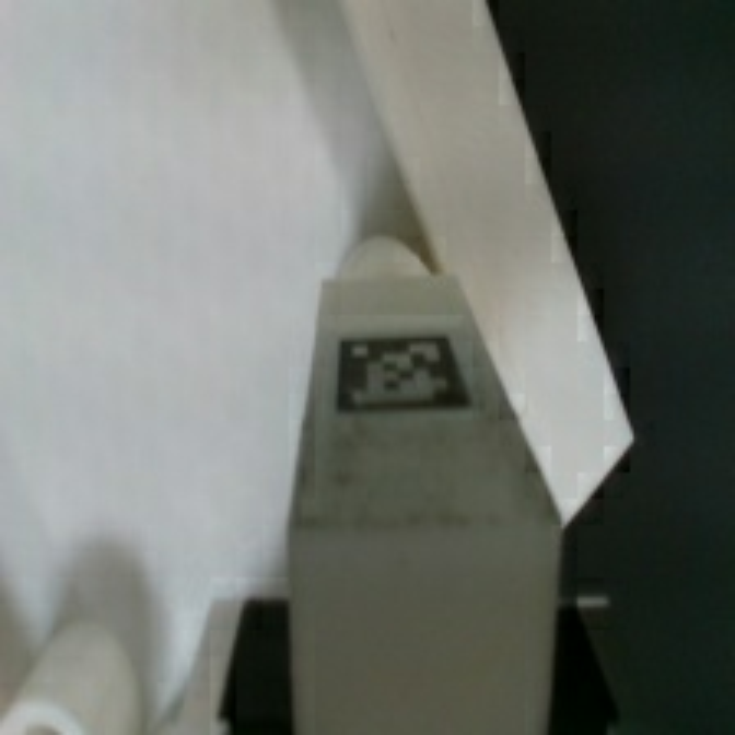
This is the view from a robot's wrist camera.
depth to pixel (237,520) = 158 millimetres
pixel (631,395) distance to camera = 156 millimetres
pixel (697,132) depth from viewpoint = 149 millimetres
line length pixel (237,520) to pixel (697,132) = 149 millimetres
